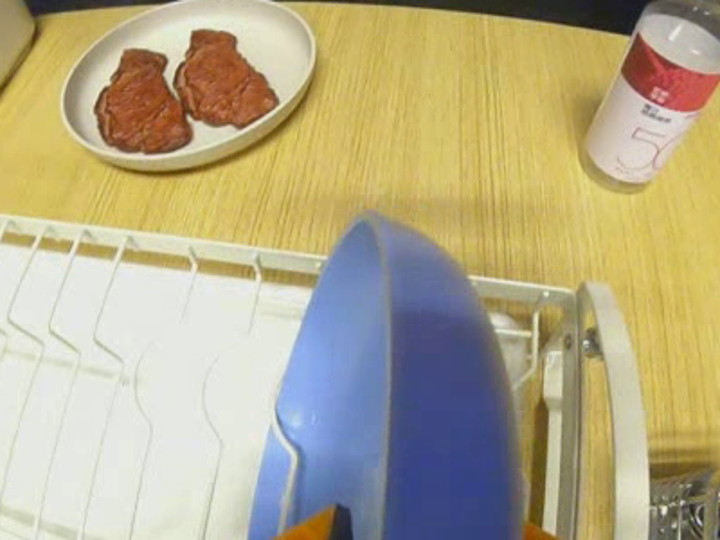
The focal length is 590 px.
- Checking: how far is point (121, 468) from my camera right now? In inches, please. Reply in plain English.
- Point (121, 468) appears at a camera distance of 10.8 in.
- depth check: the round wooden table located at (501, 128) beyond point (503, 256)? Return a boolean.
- True
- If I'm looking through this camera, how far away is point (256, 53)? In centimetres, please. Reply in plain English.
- Point (256, 53) sits 43.3 cm from the camera.
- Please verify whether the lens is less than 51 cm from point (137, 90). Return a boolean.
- True
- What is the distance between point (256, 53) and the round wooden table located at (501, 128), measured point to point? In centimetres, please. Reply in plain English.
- The round wooden table located at (501, 128) lies at a distance from point (256, 53) of about 20.3 cm.
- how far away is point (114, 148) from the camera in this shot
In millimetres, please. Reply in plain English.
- From the lens, point (114, 148) is about 380 mm away.
